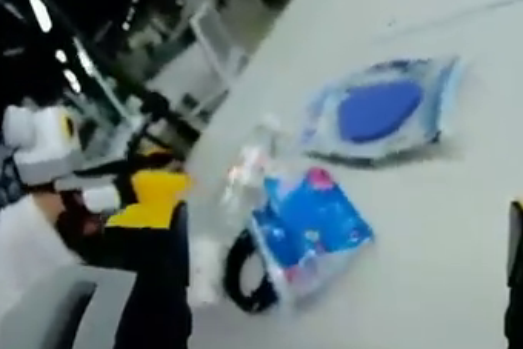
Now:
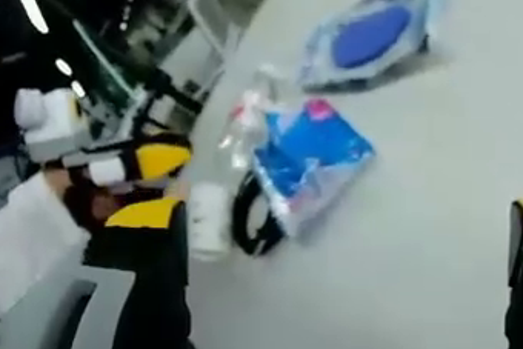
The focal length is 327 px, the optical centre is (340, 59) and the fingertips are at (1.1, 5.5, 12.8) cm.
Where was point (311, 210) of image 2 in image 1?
[308, 288]
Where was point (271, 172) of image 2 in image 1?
[268, 237]
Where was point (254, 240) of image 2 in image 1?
[248, 299]
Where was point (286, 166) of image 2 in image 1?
[284, 234]
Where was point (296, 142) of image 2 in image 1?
[295, 211]
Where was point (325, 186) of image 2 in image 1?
[323, 267]
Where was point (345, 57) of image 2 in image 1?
[351, 129]
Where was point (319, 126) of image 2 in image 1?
[319, 198]
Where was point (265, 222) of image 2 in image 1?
[260, 284]
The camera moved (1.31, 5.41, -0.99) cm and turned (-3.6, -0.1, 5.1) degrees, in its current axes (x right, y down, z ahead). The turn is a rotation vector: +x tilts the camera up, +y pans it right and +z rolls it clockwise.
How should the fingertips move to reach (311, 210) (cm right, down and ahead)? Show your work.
In image 1: (308, 288)
Lens distortion: too large to triangulate
Depth by eye: about 25.0 cm
Right of the camera: about -2.4 cm
Down from the camera: about 12.6 cm
Offset = (right, down, depth) - fingertips = (-2.4, 12.6, 25.0) - (1.1, 5.5, 12.8) = (-3.5, 7.1, 12.2) cm
If I closed now, would that point be between the fingertips? no
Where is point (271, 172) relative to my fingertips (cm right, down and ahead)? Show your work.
In image 1: (268, 237)
Lens distortion: too large to triangulate
Depth by eye: about 30.4 cm
Right of the camera: about -6.8 cm
Down from the camera: about 11.2 cm
Offset = (right, down, depth) - fingertips = (-6.8, 11.2, 30.4) - (1.1, 5.5, 12.8) = (-7.9, 5.7, 17.6) cm
If I closed now, would that point be between the fingertips? no
